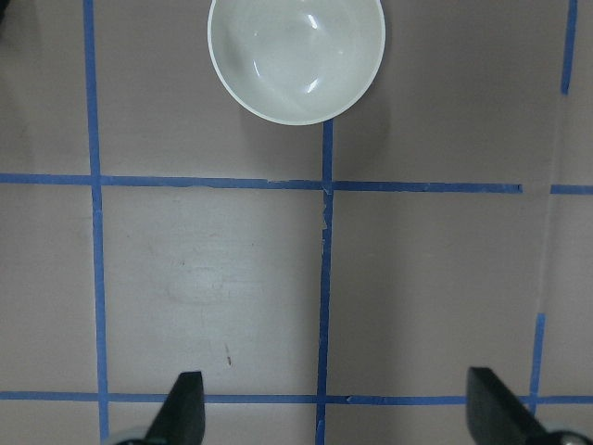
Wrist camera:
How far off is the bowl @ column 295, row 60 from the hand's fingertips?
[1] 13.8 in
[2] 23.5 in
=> 1
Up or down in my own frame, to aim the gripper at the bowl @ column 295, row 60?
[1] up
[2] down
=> 1
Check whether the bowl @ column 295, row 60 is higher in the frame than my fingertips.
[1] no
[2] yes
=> 2
